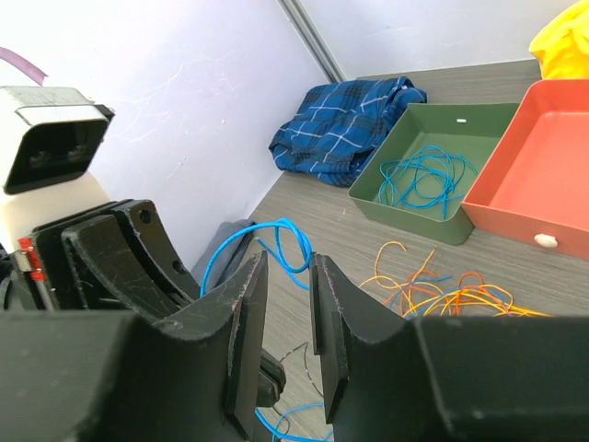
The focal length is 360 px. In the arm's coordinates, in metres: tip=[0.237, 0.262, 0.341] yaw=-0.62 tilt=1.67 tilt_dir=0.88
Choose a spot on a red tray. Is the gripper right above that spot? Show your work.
Red tray: pixel (528, 193)
Going straight down, the gripper lands: below the image
Error right in the image ≈ 0.150 m
Error up in the image ≈ 0.255 m
Image right, in the arm's axes = (cos(yaw), sin(yaw)) = (cos(-0.62), sin(-0.62)) = (0.814, -0.581)
Image up, in the arm's axes = (-sin(yaw), cos(yaw)) = (0.581, 0.814)
Move = error right * image right + error up * image up = 0.150 * (0.814, -0.581) + 0.255 * (0.581, 0.814) = (0.270, 0.120) m
New position = tip + move = (0.237, 0.262) + (0.270, 0.120) = (0.507, 0.382) m
Distance to move = sqrt(0.270^2 + 0.120^2) = 0.295 m
Lined up (within 0.02 m)? 0.295 >= 0.02, so no
